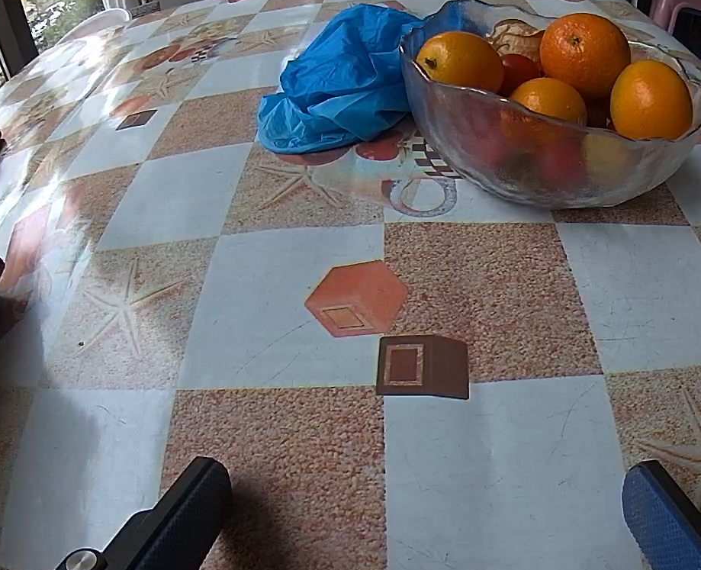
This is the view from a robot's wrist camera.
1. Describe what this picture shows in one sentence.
A table with a checkered, starfish-patterned covering holds a clear bowl of fruit beside a crumpled blue plastic bag, with two dark gripper fingers at the bottom edge.
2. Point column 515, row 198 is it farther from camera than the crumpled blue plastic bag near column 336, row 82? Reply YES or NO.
NO
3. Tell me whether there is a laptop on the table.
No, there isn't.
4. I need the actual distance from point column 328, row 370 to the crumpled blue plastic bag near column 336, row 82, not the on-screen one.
5 in
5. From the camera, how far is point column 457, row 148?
6 in
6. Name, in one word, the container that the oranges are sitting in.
Bowl
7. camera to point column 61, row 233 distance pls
8 in
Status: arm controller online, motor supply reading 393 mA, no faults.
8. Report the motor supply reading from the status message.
393 mA
